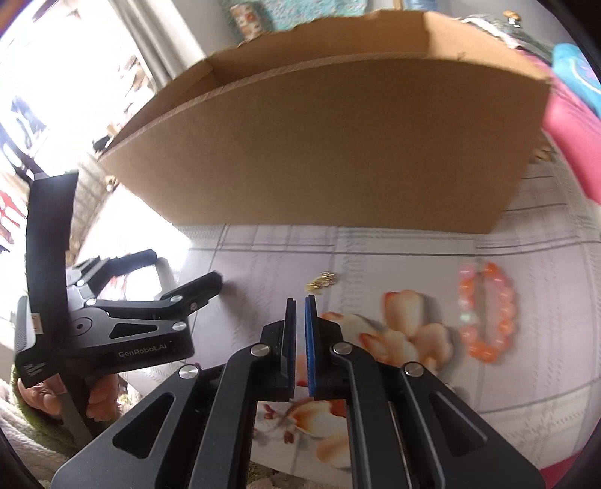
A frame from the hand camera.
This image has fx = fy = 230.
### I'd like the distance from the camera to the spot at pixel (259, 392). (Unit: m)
0.068 meters.

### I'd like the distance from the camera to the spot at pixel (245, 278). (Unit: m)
0.165 meters.

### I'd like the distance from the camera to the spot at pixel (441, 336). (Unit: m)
0.105 meters.

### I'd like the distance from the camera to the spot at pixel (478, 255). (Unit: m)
0.115 meters.

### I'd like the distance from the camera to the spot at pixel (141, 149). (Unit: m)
0.112 meters.

